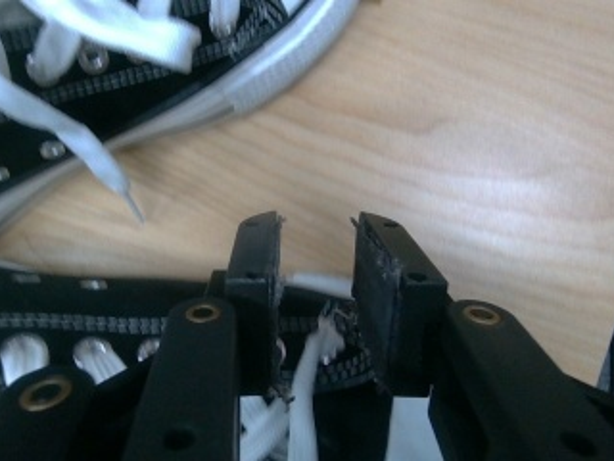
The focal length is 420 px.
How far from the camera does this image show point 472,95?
0.635 feet

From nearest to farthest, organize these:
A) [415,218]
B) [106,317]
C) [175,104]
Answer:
[106,317] < [175,104] < [415,218]

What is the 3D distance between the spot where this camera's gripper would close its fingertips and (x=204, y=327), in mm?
49

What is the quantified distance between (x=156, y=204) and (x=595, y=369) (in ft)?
0.64

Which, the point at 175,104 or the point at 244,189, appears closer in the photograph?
the point at 175,104

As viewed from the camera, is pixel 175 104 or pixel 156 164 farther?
pixel 156 164

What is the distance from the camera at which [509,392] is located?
5.7cm

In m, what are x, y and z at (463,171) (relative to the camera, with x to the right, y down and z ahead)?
(0.068, -0.026, 0.188)

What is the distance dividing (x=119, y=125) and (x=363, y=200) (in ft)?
0.34

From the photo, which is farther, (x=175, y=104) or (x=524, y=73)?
(x=524, y=73)

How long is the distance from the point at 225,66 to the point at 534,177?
0.14m

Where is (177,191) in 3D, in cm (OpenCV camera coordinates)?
(-5.9, -1.8, 18.5)

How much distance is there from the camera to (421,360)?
0.08m

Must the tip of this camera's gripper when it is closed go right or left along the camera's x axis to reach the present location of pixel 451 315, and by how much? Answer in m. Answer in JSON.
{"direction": "right", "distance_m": 0.025}

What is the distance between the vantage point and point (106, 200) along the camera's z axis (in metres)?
0.18

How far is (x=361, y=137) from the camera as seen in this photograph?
0.19m

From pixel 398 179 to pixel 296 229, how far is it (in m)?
0.05

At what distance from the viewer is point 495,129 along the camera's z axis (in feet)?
0.63

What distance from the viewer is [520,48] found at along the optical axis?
19.8 centimetres

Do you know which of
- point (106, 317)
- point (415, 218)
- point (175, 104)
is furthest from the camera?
point (415, 218)

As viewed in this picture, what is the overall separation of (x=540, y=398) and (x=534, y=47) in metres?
0.19

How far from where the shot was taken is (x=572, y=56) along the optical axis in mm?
197

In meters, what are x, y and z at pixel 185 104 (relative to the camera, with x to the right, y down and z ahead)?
(-0.048, -0.050, 0.162)

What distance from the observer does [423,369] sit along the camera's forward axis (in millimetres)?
80

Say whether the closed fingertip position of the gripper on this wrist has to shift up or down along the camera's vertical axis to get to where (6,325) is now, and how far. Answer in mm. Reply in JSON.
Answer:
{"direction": "down", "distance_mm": 25}

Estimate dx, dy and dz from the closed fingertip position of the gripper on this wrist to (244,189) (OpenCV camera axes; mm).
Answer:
(-28, -25, 72)
